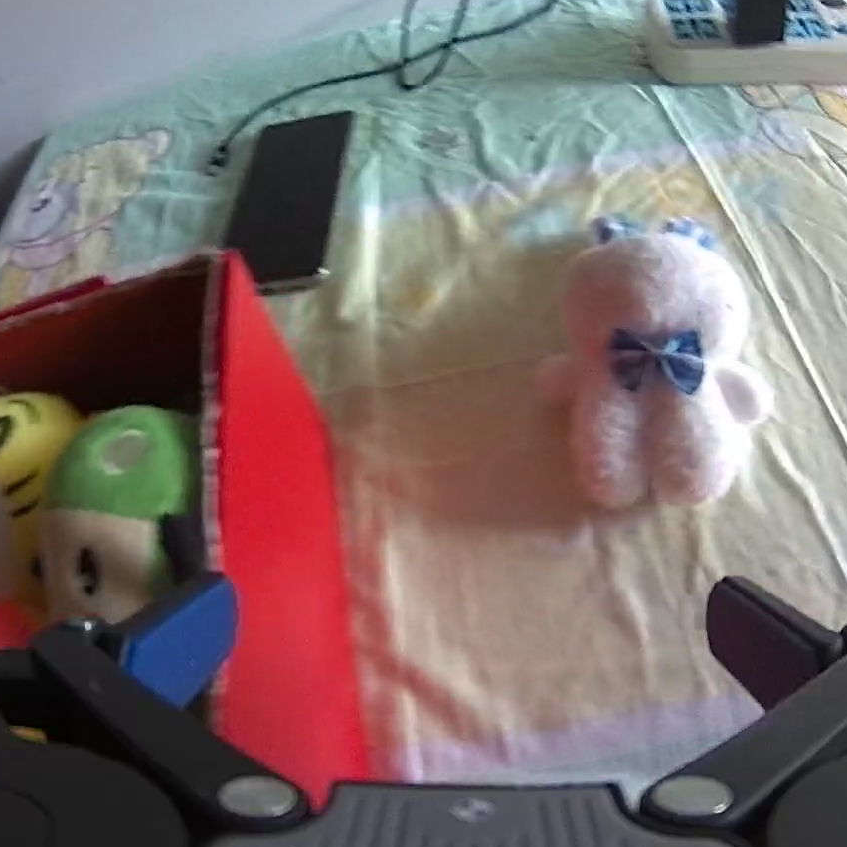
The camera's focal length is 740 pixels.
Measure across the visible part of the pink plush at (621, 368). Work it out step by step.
True size ≈ 9.1 cm
Endpoints: (544, 389), (744, 336)
Size in the image = √((744 - 544)² + (389 - 336)²) = 207 px
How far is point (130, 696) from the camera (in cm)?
7.8
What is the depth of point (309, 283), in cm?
40.5
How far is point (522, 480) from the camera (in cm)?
32.2
